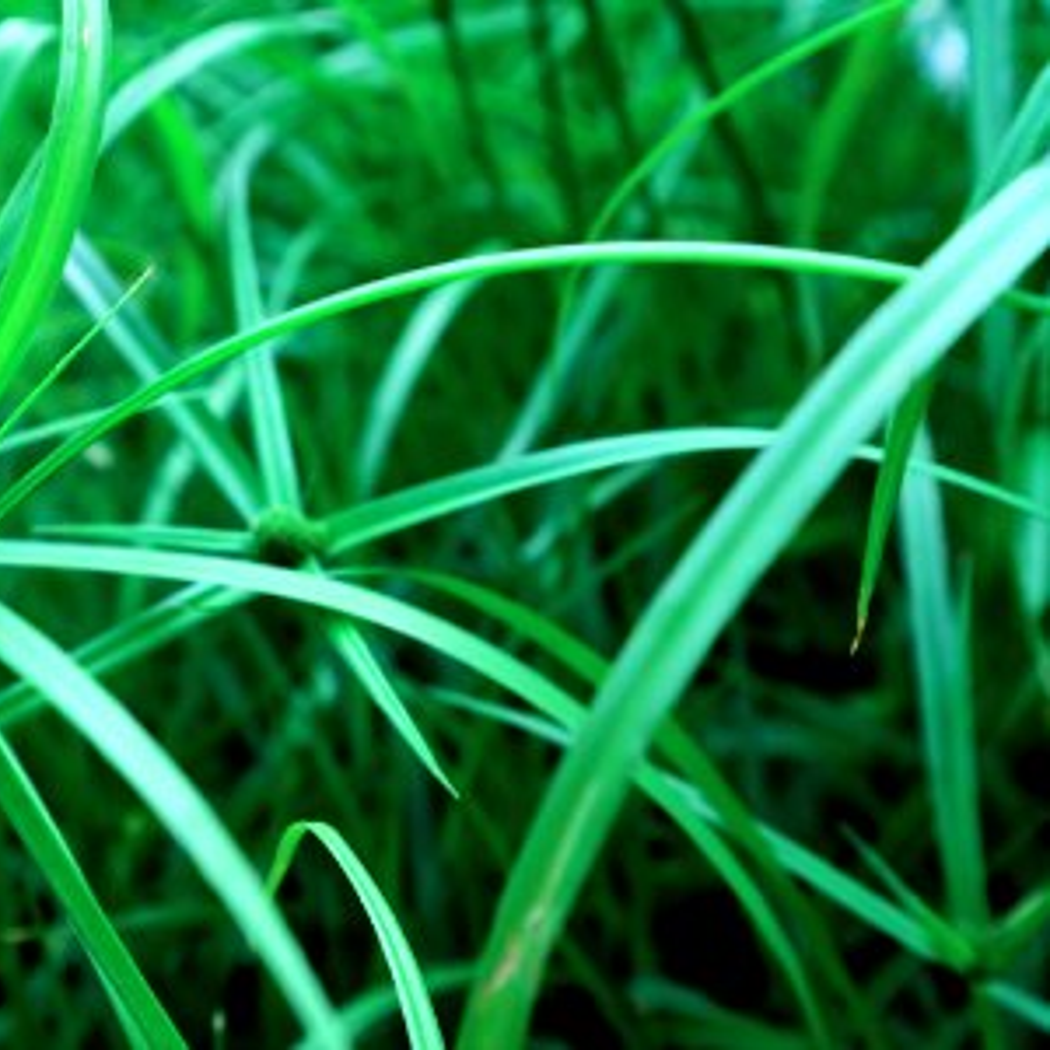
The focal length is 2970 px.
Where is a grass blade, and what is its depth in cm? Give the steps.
Location: (943, 701)
Opposite edges: (922, 449), (971, 929)
Size in pixels = sqrt((971 - 922)**2 + (929 - 449)**2) = 482 px
Physical size ~ 5.4 cm
Distance = focal length * physical size / size in pixels = 2970 * 5.4 / 482 = 33.3 cm
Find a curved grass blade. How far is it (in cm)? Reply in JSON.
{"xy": [453, 652], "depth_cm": 27.4}
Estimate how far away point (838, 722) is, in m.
0.417
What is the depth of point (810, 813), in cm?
41.4
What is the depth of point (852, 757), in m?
0.414
